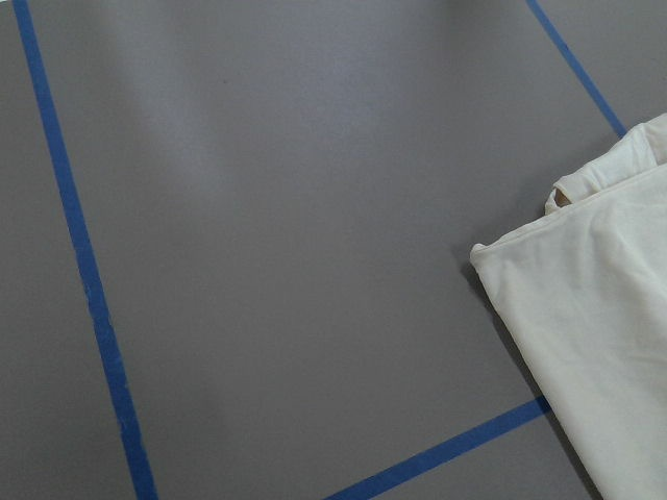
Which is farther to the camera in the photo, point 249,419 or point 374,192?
point 374,192

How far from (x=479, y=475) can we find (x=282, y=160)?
230mm

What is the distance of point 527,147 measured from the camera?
1.188 feet

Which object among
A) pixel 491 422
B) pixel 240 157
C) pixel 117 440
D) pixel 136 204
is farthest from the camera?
pixel 240 157

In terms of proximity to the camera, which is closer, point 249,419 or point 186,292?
point 249,419

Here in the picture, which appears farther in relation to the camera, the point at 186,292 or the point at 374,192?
the point at 374,192

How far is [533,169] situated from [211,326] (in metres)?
0.252

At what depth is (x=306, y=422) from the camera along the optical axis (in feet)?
0.897

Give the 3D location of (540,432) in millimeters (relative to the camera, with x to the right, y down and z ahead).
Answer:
(122, 107, 287)

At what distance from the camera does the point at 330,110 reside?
13.89 inches

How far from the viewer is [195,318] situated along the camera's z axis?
11.32 inches

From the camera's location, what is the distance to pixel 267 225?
0.314m

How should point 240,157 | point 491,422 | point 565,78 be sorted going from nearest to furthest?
point 491,422
point 240,157
point 565,78

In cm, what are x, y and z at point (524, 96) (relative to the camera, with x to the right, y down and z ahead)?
(15.0, -12.3, 38.0)

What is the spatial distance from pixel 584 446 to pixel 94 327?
295 mm

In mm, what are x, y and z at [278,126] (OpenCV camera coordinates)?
(-39, -89, 342)

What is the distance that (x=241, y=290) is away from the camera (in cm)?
29.7

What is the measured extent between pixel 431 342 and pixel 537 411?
0.244 ft

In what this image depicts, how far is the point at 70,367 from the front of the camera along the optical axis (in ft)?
0.884

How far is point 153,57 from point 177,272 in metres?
0.167

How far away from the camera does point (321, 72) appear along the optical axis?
0.365 metres

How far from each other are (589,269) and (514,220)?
0.060 m

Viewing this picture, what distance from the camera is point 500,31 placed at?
40.3 cm
